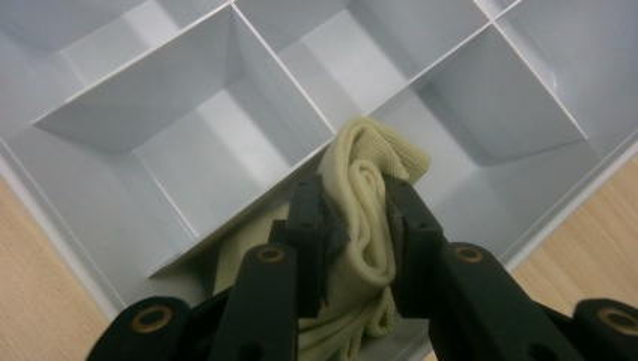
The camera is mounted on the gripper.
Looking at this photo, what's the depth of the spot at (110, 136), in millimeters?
Depth: 138 millimeters.
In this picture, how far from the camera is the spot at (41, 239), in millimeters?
Approximately 153 millimeters.
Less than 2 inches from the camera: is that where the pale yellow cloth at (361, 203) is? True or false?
false
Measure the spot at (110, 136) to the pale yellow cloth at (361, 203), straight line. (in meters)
About 0.114 meters.
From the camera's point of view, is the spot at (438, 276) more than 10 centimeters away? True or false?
false
